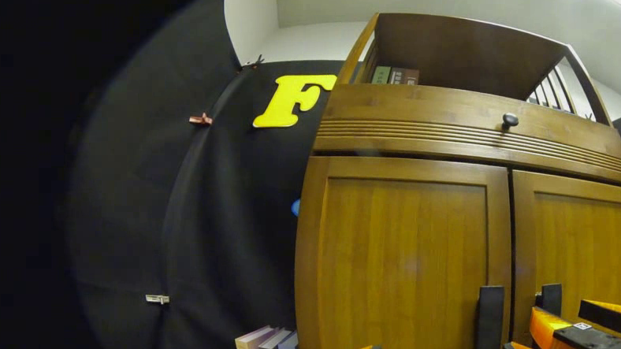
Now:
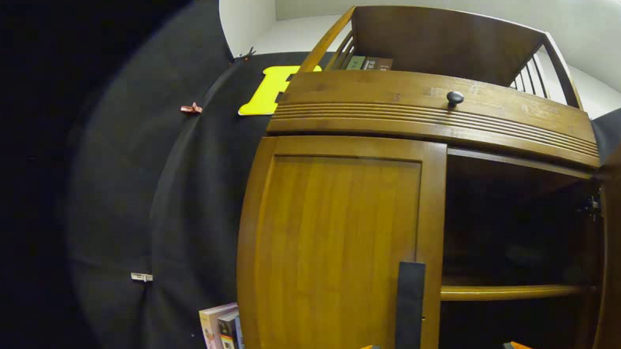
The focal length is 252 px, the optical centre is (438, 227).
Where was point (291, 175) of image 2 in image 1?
[351, 199]
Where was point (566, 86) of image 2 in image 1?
[594, 101]
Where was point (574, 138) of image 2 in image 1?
[611, 157]
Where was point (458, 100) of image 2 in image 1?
[512, 122]
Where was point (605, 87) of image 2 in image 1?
[610, 92]
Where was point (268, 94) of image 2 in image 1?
[283, 105]
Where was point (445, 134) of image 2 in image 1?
[504, 157]
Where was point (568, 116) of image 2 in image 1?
[603, 135]
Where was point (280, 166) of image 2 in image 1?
[337, 190]
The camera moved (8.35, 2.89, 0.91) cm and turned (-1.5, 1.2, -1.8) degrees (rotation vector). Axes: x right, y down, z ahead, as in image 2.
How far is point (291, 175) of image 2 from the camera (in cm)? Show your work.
Match in image 1: (351, 199)
Lens distortion: too large to triangulate
Estimated depth ≈ 29.7 cm
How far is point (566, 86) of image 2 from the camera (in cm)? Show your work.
Match in image 1: (594, 101)
Lens distortion: too large to triangulate
Estimated depth ≈ 45.6 cm
